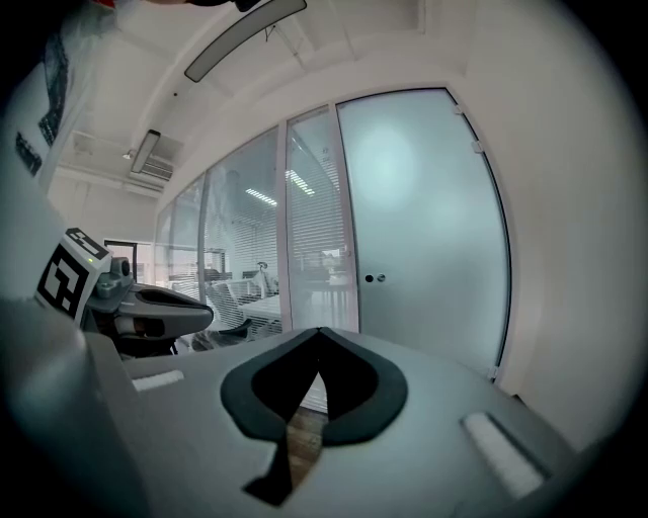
Point column 303, row 219 is less than 200 cm from camera, true? Return a boolean. true
Point column 432, row 310 to point column 278, row 122, how far? No need to be exact. Best guess: 170 cm.
I need to know which of point column 277, row 298 and point column 432, row 310 is farther from the camera. Point column 277, row 298, it's more distant.
Is point column 465, row 256 at a shallower depth than point column 278, row 122? Return a boolean. true
